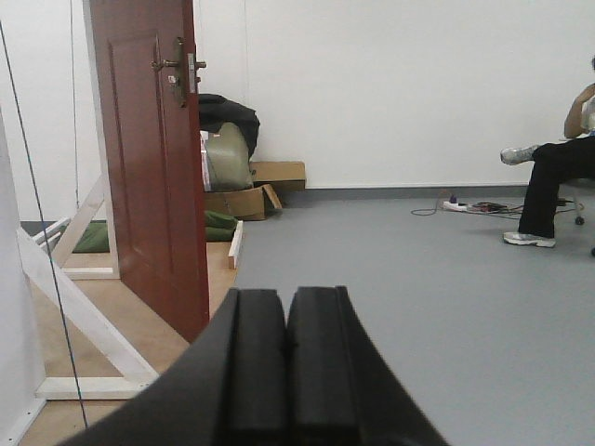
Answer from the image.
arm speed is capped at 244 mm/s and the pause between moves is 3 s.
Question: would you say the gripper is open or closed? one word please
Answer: closed

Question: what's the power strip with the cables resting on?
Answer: it's resting on the grey floor.

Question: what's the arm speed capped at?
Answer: 244 mm/s

Question: From the camera's point of view, is pixel x=469, y=297 or pixel x=342, y=397 farther away?
Answer: pixel x=469, y=297

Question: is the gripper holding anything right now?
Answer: no, there's nothing in the gripper.

